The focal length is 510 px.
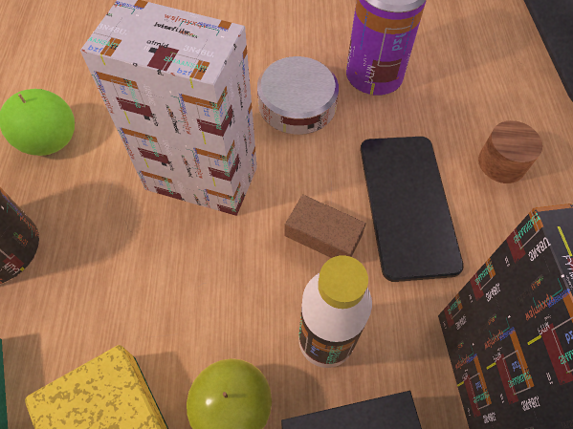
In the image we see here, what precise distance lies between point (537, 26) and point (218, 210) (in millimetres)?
459

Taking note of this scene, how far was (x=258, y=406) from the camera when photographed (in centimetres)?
36.4

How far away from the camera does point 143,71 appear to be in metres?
0.34

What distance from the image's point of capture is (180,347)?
0.43m

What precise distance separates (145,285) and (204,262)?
0.176 ft

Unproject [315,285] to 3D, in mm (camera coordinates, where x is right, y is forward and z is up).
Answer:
(19, 333, -46)

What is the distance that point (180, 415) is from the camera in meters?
0.41

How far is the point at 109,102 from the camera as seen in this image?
38.8cm

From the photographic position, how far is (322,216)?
461mm

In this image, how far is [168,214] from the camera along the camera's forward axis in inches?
19.34

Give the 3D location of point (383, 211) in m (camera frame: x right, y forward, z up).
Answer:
(0.093, 0.484, 0.003)

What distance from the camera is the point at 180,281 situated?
460 mm

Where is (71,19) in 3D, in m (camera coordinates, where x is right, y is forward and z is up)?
(-0.254, 0.614, 0.231)

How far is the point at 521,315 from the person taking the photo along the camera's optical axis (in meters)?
0.30
